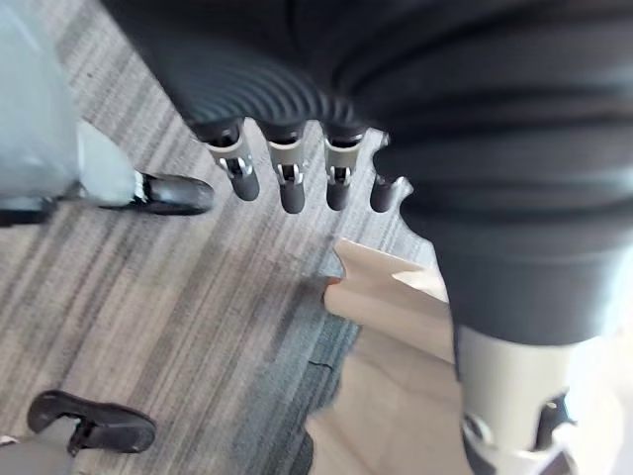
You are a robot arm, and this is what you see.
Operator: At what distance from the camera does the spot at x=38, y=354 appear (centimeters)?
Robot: around 48.0 centimeters
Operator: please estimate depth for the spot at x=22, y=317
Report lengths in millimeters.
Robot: around 468 millimeters
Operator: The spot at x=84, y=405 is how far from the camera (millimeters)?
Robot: around 488 millimeters
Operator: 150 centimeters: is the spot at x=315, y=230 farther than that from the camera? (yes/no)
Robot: no
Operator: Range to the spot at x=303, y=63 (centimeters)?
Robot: around 6.7 centimeters
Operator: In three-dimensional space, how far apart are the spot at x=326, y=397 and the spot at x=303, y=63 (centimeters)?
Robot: around 73.9 centimeters
